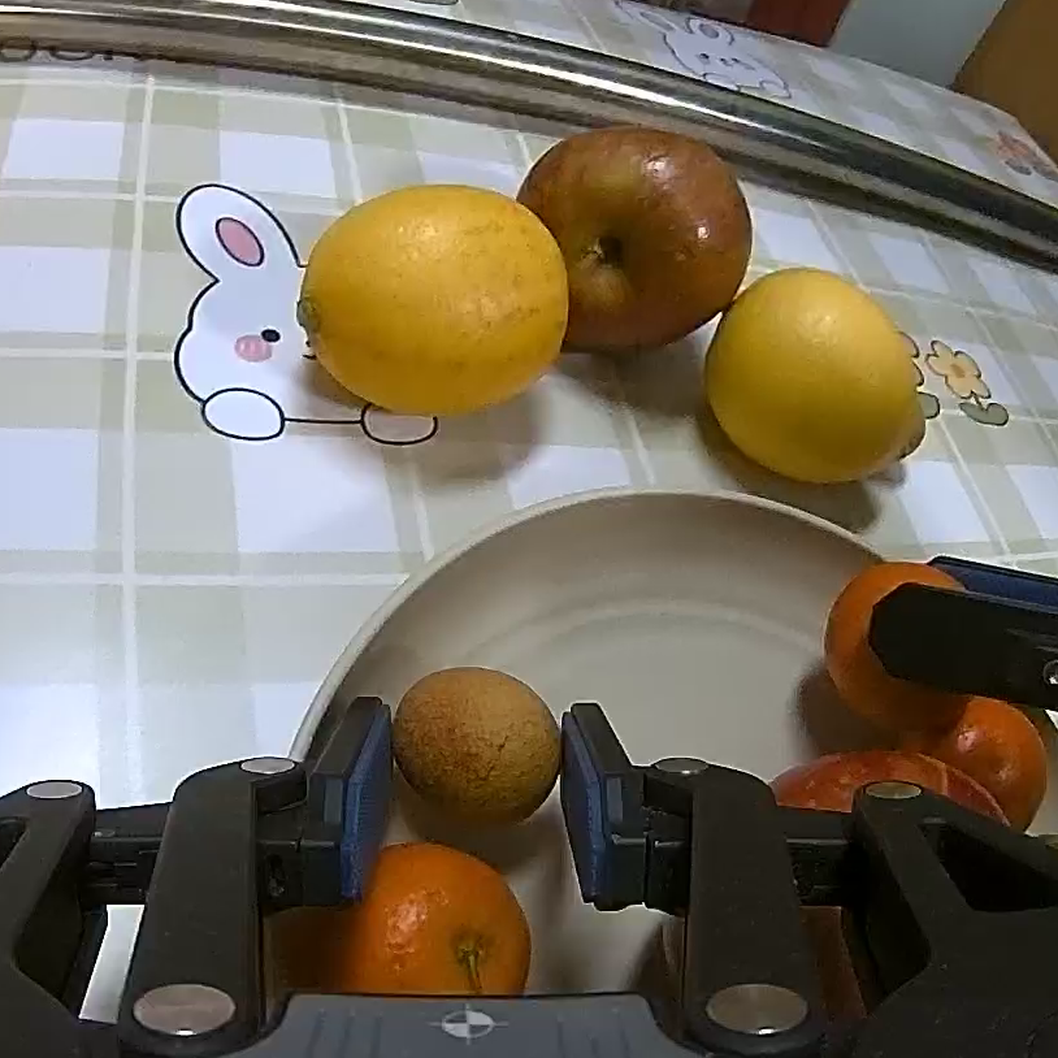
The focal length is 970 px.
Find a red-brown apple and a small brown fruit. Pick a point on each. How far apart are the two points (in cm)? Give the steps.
Red-brown apple: pixel (638, 234), depth ≈ 23.9 cm
Small brown fruit: pixel (476, 744), depth ≈ 14.3 cm
Difference across the image ≈ 11.2 cm
Depth difference = 23.9 - 14.3 = 9.6 cm
Straight-line distance = sqrt(difference across the image^2 + depth difference^2) = sqrt(11.2^2 + 9.6^2) = 14.8 cm
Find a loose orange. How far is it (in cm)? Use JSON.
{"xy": [437, 923], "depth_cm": 12.9}
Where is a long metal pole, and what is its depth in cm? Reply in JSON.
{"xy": [359, 46], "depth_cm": 31.3}
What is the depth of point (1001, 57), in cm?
61.0
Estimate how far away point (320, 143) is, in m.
0.30
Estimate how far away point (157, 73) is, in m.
0.30
